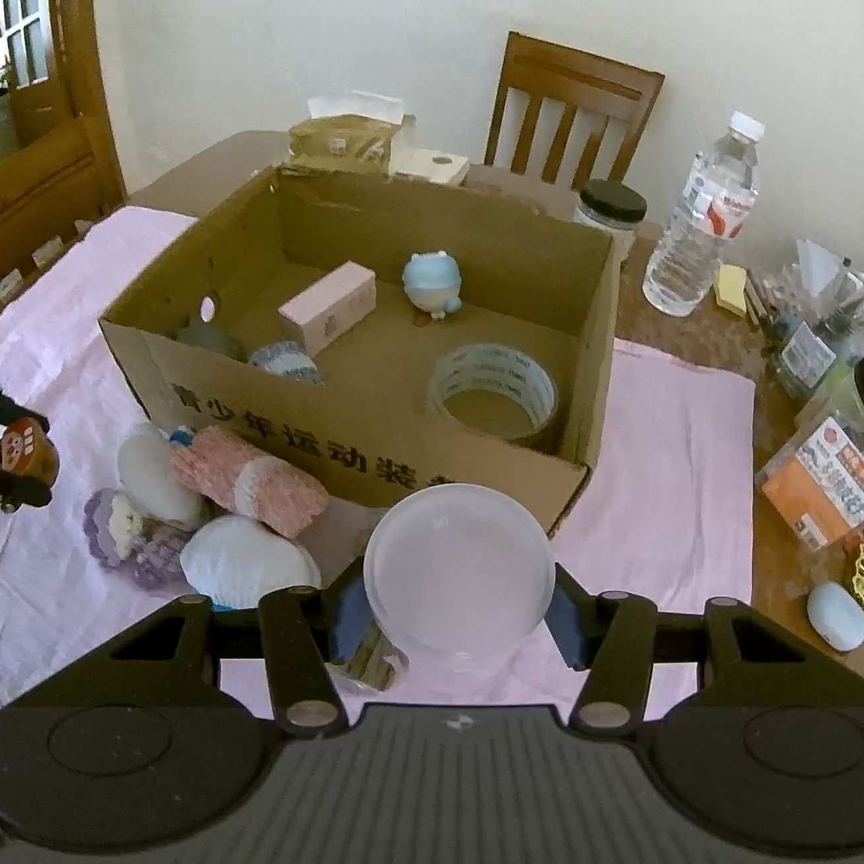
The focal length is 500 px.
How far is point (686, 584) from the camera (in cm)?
29.5
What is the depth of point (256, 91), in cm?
119.3
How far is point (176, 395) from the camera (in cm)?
26.7
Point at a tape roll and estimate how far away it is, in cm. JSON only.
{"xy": [493, 392], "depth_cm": 36.0}
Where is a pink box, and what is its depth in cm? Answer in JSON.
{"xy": [327, 306], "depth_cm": 34.5}
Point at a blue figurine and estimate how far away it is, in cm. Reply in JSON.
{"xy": [431, 278], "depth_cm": 36.5}
